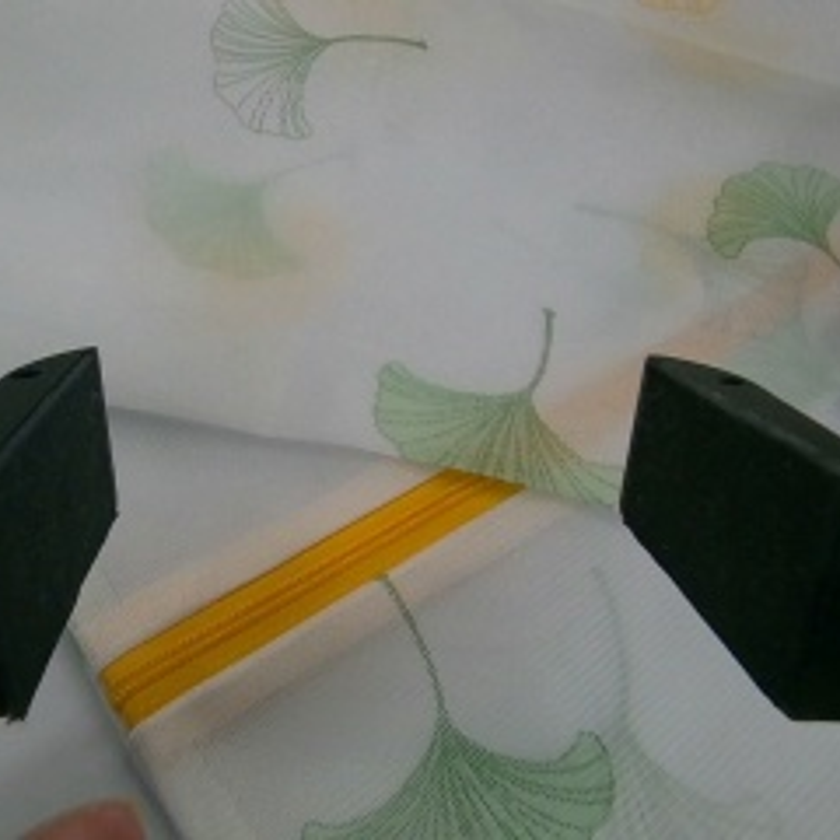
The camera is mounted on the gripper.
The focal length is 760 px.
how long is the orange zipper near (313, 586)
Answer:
It comes to about 0.083 meters.
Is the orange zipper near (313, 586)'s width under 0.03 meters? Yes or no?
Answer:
yes
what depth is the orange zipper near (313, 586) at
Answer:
Estimated at 0.144 meters.
